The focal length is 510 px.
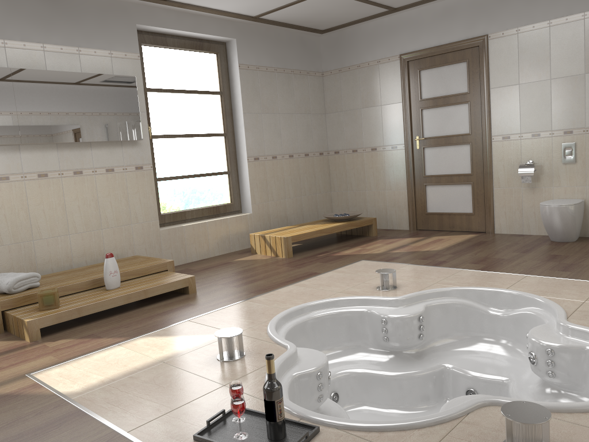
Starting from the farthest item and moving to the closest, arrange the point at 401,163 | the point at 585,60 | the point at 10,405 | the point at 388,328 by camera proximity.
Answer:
the point at 401,163, the point at 585,60, the point at 388,328, the point at 10,405

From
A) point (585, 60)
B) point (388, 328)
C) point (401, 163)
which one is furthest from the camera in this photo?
point (401, 163)

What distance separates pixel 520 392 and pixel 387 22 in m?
4.73

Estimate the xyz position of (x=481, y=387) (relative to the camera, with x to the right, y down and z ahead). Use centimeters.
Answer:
(114, 102, 312)

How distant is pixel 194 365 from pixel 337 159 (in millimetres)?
4786

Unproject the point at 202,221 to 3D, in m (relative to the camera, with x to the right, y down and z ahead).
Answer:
(-1.01, 0.01, 5.58)

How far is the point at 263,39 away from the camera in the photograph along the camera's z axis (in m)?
6.14

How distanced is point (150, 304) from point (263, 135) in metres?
2.94

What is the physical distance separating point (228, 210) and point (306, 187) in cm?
124

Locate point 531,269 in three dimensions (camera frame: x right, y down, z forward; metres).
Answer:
(1.85, 0.37, 3.98)

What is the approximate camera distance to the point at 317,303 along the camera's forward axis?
349 centimetres

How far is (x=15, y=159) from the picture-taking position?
4.16 meters

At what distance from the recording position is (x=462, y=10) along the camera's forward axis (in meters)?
5.54

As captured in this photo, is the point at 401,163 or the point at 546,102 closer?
the point at 546,102

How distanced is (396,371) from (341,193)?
13.1 feet

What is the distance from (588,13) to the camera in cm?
475

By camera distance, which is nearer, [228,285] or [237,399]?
[237,399]

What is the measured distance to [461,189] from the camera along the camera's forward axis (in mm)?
5873

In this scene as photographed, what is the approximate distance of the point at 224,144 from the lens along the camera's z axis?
598 cm

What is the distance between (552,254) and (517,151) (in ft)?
4.61

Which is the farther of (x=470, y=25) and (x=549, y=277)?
(x=470, y=25)

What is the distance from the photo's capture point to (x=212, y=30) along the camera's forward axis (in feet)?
18.3

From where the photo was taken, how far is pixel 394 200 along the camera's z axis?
6470mm
